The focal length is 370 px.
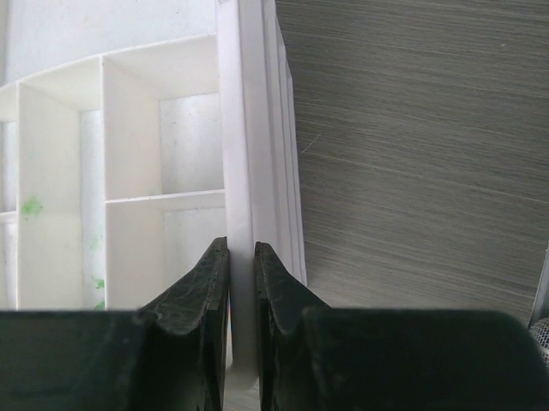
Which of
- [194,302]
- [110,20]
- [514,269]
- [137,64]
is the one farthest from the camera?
[514,269]

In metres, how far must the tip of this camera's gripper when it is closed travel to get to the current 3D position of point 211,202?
0.043

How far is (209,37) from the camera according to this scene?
168 millimetres

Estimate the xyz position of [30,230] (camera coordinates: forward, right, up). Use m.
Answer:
(0.185, -0.128, -0.013)

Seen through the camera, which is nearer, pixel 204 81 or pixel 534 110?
pixel 204 81

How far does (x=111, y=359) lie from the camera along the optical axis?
31mm

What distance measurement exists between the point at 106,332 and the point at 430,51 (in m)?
0.427

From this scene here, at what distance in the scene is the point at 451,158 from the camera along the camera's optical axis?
1.231 feet

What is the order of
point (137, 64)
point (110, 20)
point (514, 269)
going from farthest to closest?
point (514, 269) > point (110, 20) > point (137, 64)

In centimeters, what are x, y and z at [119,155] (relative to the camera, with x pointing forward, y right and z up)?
(18.2, -7.8, 2.5)

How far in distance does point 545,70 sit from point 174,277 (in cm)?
39.5

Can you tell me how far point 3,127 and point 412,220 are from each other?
1.136ft

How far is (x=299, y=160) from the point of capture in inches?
15.54

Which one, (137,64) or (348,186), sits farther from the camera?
(348,186)

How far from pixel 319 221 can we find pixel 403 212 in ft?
0.272

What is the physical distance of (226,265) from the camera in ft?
0.392

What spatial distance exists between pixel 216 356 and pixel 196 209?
0.114 metres

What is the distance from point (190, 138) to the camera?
7.97 inches

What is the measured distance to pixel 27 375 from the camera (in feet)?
0.096

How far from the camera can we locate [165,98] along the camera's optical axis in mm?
206

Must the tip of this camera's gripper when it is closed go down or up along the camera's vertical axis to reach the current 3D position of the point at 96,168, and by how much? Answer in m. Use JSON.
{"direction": "up", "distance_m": 0.039}

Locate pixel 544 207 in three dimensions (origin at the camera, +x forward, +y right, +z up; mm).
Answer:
(361, 251, -2)

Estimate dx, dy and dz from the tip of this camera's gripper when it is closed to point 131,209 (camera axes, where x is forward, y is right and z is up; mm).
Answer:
(34, -59, 15)

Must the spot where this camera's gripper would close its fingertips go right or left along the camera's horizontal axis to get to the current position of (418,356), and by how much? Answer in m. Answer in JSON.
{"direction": "right", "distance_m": 0.026}

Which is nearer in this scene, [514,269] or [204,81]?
[204,81]

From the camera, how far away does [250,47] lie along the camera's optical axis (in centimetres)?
14.1

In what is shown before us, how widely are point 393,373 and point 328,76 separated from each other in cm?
39.8
